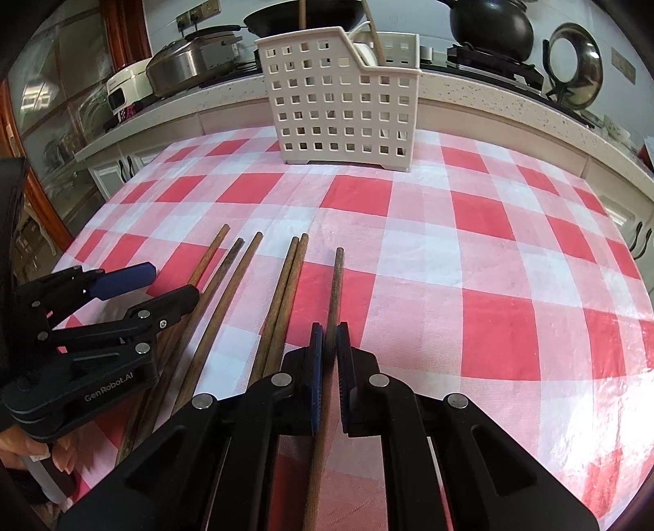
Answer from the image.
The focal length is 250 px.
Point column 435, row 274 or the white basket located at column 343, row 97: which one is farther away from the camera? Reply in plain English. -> The white basket located at column 343, row 97 is the more distant one.
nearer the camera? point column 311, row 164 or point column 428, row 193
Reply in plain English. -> Point column 428, row 193, by the look of it.
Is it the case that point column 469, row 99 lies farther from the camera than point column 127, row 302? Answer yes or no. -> Yes.
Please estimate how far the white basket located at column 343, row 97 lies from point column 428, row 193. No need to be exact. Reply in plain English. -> Around 0.12 meters, point to point.
